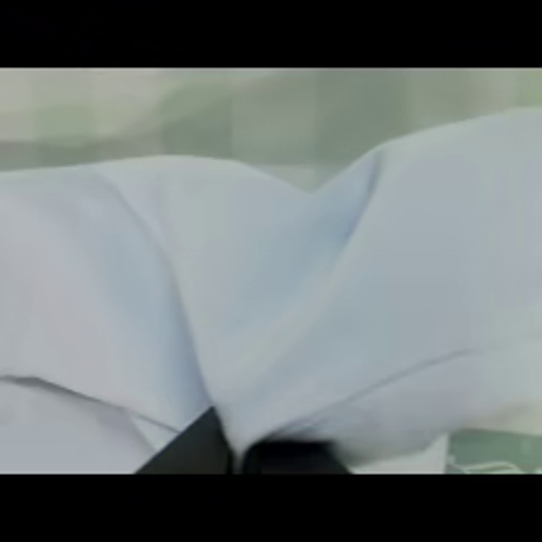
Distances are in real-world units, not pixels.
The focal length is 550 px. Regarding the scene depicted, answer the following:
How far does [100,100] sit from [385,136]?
143mm

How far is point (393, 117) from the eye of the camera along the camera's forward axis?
23.1cm

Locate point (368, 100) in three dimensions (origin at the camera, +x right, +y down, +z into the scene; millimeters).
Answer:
(56, -84, 232)

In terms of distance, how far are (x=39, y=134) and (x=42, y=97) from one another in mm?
18

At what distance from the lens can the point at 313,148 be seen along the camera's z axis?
0.803 feet

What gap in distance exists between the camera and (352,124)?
0.237 metres

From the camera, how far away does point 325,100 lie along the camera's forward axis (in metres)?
0.238

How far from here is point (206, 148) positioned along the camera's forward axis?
0.865 ft

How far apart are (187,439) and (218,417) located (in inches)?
0.76

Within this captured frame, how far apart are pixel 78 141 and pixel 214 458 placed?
8.20 inches

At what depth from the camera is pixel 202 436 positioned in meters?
0.154

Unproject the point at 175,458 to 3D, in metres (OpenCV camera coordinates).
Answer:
(-0.015, 0.039, 0.139)

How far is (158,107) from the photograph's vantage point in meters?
0.269

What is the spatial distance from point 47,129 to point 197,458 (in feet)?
0.730

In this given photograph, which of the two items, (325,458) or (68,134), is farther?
(68,134)

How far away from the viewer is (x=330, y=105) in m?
0.238

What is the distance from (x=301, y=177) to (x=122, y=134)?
96 millimetres

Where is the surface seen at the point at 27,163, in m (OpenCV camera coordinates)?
(-0.113, -0.076, 0.303)

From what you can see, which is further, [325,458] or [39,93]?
[39,93]

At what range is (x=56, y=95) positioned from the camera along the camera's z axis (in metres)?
0.288
